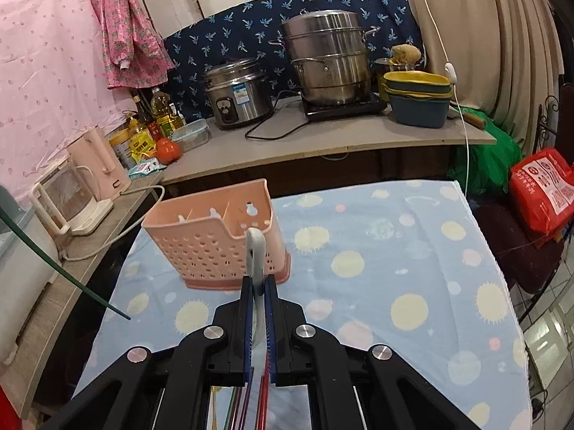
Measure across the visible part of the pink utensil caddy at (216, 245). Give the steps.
True size ~ 15.7 cm
Edge pixels: (205, 191), (226, 289)
Apparent size = sqrt((226 - 205)**2 + (289 - 191)**2) = 100 px
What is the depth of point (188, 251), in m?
0.34
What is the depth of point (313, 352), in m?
0.07
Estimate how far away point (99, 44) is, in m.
0.75
